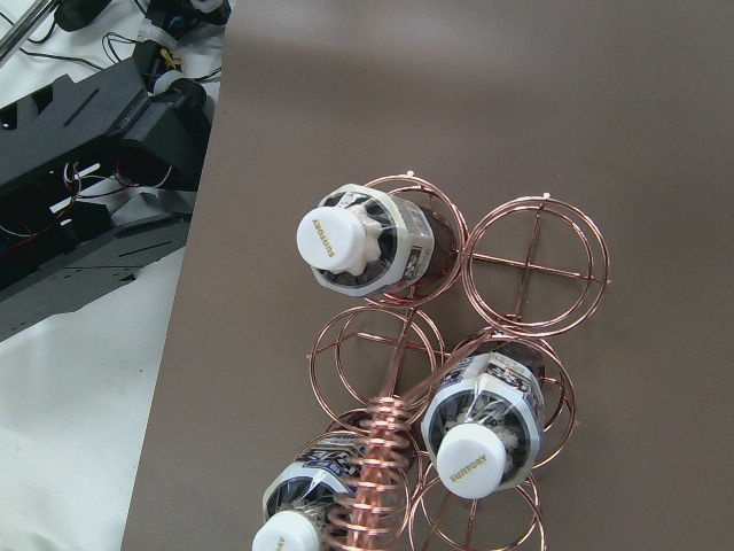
[request] Using depth, how far is point (x=59, y=501) from point (x=200, y=389)? Use a full sentence.
[reply] A string stretched from point (x=59, y=501) to point (x=200, y=389) would measure 350 millimeters.
[request] How far does the camera sit from point (x=12, y=440)? Use a full sentence.
[reply] The z-distance from the camera to point (x=12, y=440) is 712 millimeters.
[request] I want to know how far point (x=200, y=389) is from the camera. Use a full sentence.
[reply] The distance between the lens and point (x=200, y=389) is 518 millimeters.
[request] How far back from the lens is point (x=723, y=479)? Use a full sentence.
[reply] Point (x=723, y=479) has a depth from the camera of 406 millimeters.
